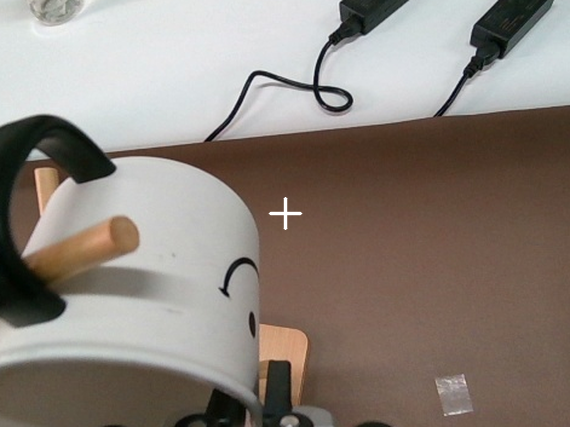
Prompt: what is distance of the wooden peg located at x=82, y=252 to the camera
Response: Approx. 0.113 metres.

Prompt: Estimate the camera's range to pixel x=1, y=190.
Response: Approx. 0.102 metres.

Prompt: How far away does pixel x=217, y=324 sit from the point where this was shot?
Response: Approx. 0.132 metres.

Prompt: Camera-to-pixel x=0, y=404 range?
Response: Approx. 0.153 metres.

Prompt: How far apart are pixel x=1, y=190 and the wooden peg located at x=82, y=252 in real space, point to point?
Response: Approx. 0.022 metres.

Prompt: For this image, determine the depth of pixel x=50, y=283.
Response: Approx. 0.119 metres.

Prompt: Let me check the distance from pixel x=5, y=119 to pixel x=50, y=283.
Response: Approx. 0.617 metres.

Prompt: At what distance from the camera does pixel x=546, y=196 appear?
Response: Approx. 0.454 metres.

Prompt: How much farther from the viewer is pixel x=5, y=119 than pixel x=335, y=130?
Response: Approx. 0.096 metres.

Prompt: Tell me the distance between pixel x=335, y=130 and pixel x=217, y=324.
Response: Approx. 0.425 metres.

